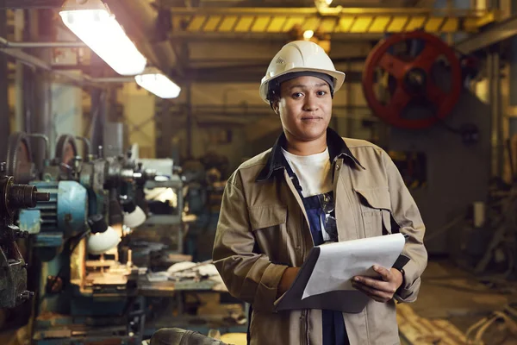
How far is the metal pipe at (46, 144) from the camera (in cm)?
284.0
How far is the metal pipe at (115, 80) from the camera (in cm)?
403.9
